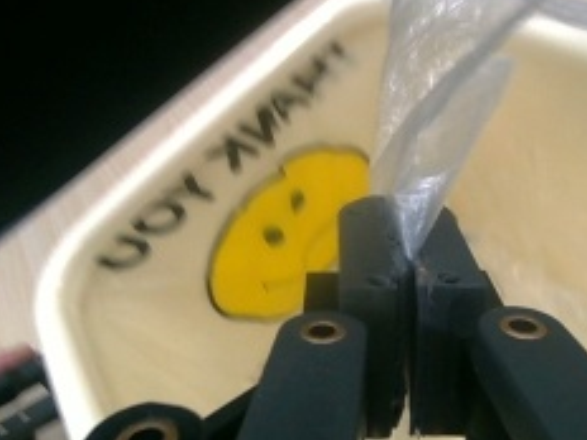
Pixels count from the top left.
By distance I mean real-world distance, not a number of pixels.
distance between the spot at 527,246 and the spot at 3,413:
262 mm
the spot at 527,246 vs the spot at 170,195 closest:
the spot at 170,195
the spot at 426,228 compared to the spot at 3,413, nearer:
the spot at 426,228
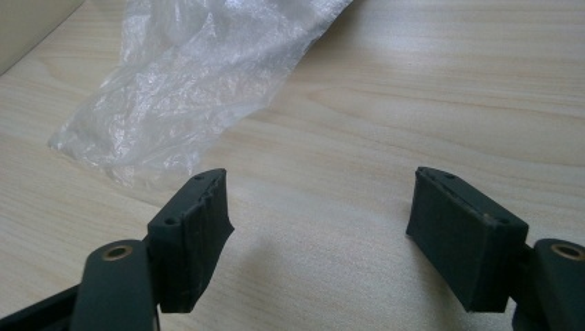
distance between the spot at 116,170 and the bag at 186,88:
61 mm
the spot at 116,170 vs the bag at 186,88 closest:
the spot at 116,170
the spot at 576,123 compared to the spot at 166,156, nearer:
the spot at 576,123
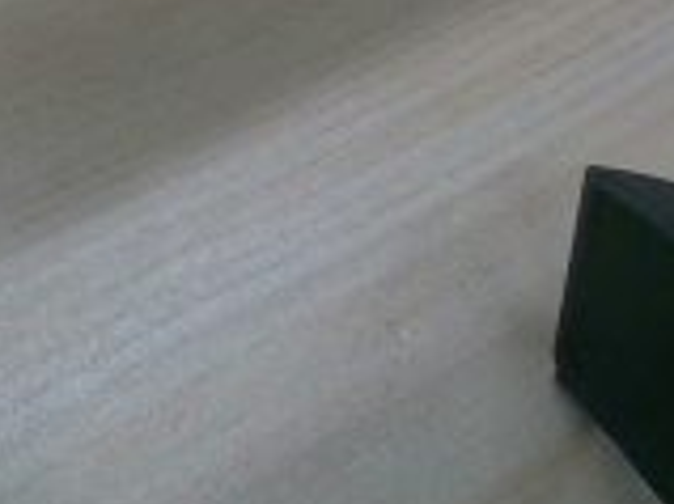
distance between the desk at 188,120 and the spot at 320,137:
17 mm
